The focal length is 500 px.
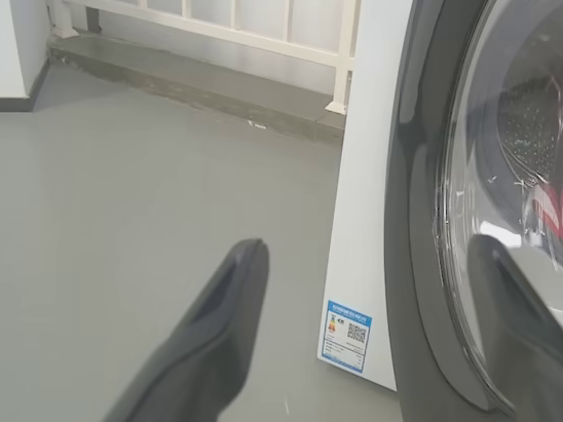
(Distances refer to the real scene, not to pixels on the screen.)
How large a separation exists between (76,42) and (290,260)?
1435mm

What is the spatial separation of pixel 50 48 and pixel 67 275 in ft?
4.317

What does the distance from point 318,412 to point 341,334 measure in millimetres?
115

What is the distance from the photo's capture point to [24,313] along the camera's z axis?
2.884ft

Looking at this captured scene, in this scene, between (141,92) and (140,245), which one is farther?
(141,92)

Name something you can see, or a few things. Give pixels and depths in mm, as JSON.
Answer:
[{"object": "small blue label", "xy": [346, 335], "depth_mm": 716}]

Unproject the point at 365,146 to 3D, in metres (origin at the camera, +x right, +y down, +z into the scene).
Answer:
(0.097, -0.074, 0.571)

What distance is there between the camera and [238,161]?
1.423m

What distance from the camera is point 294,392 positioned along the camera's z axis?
2.454ft

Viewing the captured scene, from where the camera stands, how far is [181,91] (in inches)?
68.98

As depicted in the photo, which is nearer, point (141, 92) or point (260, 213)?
point (260, 213)

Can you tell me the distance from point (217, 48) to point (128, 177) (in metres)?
0.718

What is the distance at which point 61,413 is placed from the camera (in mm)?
711

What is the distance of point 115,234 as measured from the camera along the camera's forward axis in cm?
109.1

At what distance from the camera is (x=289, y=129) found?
1595 mm

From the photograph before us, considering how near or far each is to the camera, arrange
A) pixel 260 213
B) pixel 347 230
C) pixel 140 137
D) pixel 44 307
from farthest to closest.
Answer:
pixel 140 137 → pixel 260 213 → pixel 44 307 → pixel 347 230

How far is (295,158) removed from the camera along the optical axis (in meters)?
1.455

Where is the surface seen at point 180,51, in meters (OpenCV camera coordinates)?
(-0.361, -0.580, 1.898)
